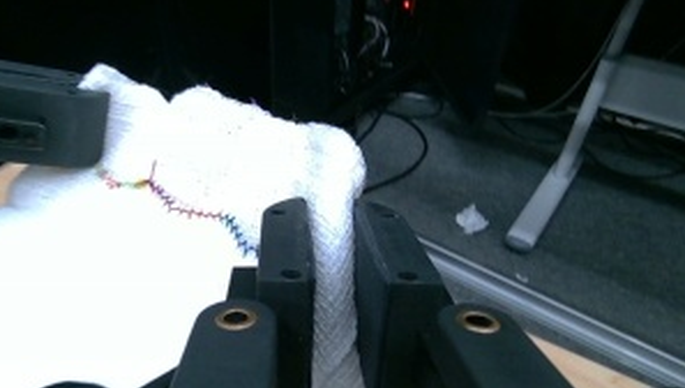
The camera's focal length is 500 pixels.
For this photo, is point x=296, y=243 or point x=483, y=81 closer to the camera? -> point x=296, y=243
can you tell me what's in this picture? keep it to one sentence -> black gripper jaws are holding the edge of a white cloth with colorful stitching, with a dark carpeted floor, some cables and a metal stand leg in the background.
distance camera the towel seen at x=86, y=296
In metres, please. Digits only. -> 0.117
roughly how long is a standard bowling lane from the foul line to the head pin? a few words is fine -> about 60 feet
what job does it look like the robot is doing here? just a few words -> handling or folding a white cloth
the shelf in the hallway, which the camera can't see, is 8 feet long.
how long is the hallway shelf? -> the hallway shelf is 8 feet long.
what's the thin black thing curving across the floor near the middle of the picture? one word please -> cable
